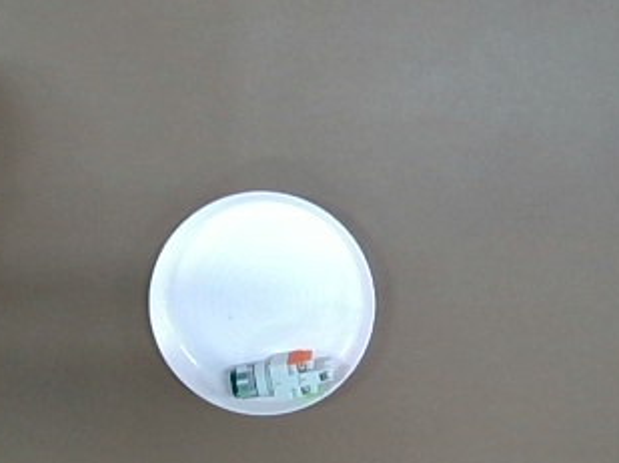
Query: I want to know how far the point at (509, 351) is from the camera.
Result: Close to 25.5 inches.
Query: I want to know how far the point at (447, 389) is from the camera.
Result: Close to 25.7 inches.
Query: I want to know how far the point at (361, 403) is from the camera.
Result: Close to 25.8 inches.
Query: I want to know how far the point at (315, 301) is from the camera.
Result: Close to 25.4 inches.
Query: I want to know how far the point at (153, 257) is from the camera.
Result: Close to 25.7 inches.
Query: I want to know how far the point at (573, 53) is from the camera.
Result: Close to 24.5 inches.
